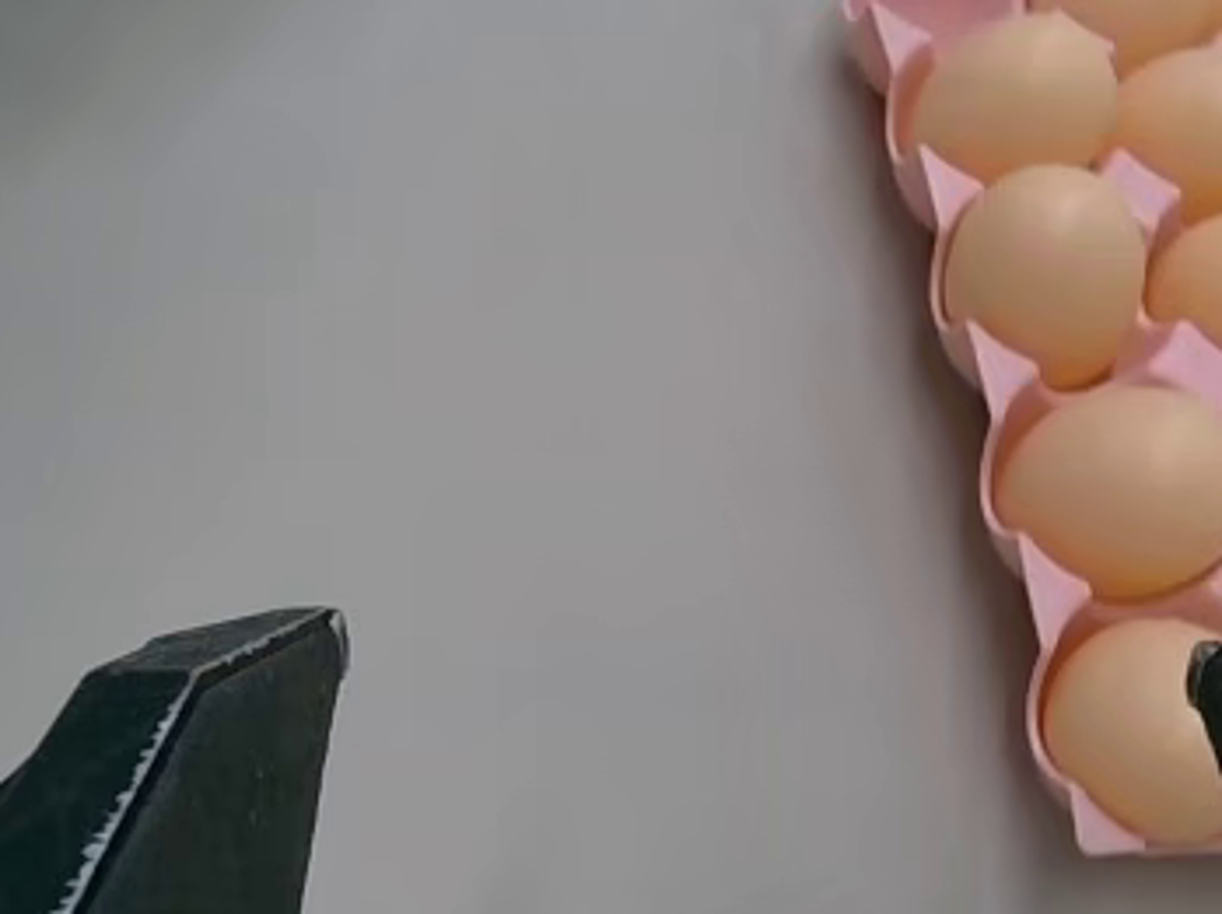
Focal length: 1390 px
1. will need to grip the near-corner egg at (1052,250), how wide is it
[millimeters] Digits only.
38
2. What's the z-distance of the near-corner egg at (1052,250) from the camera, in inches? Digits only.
10.3
